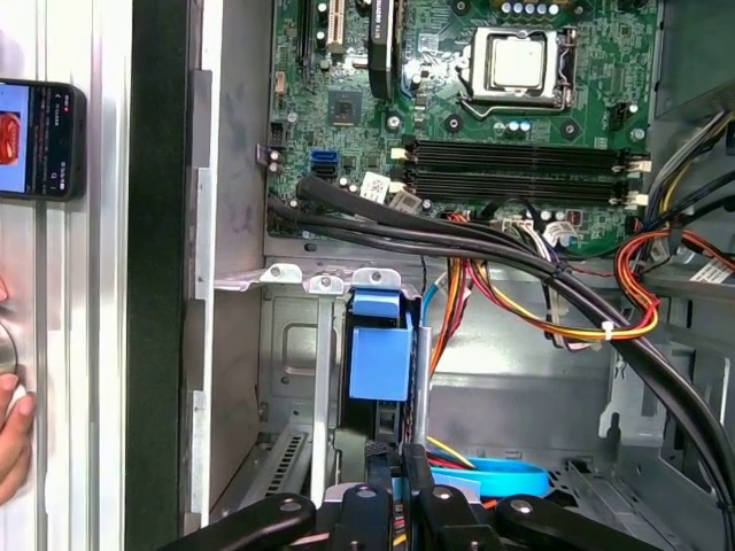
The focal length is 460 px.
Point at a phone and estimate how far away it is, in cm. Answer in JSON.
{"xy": [41, 114], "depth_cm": 31.0}
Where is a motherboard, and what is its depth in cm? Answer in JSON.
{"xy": [432, 108], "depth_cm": 29.6}
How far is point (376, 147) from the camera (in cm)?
29.9
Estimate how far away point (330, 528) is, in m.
0.101
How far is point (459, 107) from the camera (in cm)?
29.6
